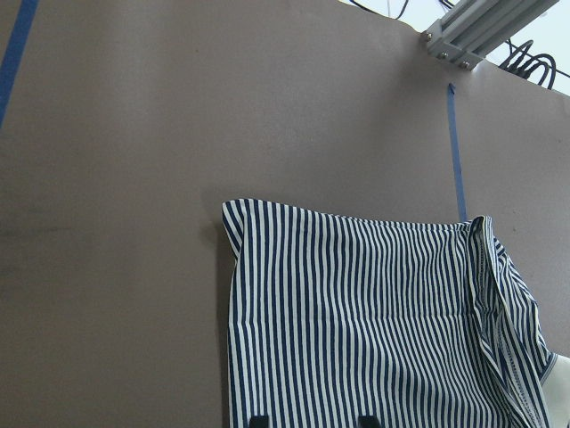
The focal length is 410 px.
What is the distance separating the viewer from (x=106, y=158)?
287mm

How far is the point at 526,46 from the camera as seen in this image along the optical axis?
1.979ft

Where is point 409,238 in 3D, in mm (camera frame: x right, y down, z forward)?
(112, 20, 375)

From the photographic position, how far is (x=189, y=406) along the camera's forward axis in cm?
26.3

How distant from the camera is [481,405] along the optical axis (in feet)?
1.14

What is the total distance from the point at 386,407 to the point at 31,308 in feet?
0.83

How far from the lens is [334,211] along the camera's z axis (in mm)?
355

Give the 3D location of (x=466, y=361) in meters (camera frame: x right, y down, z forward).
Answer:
(0.158, 0.126, 0.361)

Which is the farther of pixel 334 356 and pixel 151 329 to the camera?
pixel 334 356

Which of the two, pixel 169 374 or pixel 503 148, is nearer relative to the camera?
pixel 169 374

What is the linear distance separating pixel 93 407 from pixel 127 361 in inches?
1.19

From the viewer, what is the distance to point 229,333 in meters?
0.29

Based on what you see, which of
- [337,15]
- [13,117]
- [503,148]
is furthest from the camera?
[503,148]

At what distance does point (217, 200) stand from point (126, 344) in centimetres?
11.8

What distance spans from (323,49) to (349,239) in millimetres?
191

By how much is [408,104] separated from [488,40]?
11.3 cm

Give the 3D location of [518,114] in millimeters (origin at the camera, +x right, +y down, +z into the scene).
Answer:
(285, -125, 506)

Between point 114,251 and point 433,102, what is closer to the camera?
point 114,251

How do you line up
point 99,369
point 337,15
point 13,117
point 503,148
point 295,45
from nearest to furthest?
point 99,369
point 13,117
point 295,45
point 337,15
point 503,148

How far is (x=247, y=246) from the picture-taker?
0.31 m

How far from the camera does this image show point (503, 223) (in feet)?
1.44

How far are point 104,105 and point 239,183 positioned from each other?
111 mm

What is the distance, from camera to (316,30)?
40.6 cm
